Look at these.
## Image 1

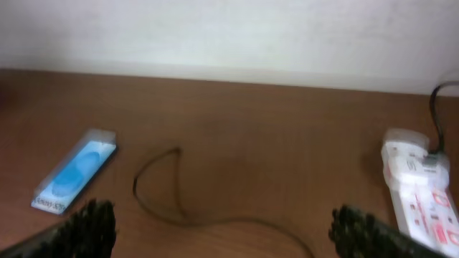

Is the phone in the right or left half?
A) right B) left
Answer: B
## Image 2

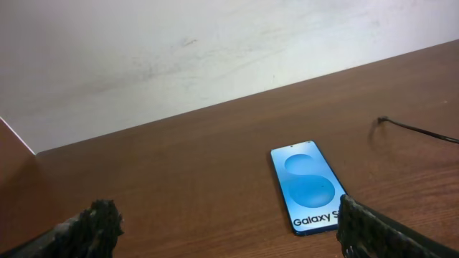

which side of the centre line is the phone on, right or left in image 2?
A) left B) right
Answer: B
